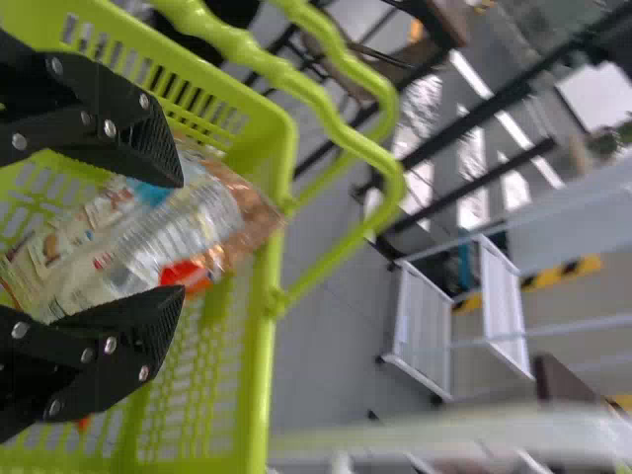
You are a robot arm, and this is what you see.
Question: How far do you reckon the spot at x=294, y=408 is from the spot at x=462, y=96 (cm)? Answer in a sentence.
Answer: The vector from the spot at x=294, y=408 to the spot at x=462, y=96 has a length of 374.7 cm.

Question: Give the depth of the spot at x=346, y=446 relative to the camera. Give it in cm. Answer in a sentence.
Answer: Measured from the camera, the spot at x=346, y=446 is 23.9 cm away.

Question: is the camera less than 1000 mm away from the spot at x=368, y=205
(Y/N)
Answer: N

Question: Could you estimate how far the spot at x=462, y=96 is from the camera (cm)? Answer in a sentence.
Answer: The spot at x=462, y=96 lies at roughly 403.4 cm from the camera.

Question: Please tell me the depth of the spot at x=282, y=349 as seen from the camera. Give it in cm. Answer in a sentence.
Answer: The spot at x=282, y=349 lies at roughly 137.3 cm from the camera.

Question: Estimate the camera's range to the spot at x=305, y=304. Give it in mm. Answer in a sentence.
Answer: The camera sees the spot at x=305, y=304 at a depth of 1532 mm.

